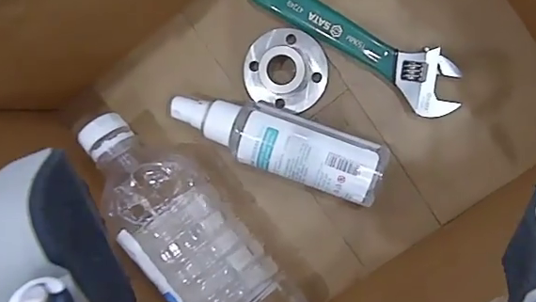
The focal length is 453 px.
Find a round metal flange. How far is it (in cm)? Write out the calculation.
Location: (285, 70)
Endpoints: (246, 55), (329, 81)
Size in pixels = √((329 − 246)² + (81 − 55)²) = 87 px
Real size ≈ 5.8 cm
Depth = focal length × real size ÷ size in pixels = 453 × 5.8 ÷ 87 = 30.2 cm
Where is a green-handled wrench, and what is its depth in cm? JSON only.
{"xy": [359, 40], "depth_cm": 28.6}
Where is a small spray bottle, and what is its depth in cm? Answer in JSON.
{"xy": [285, 149], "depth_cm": 27.0}
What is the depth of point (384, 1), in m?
0.290
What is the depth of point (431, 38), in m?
0.289
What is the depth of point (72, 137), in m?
0.316
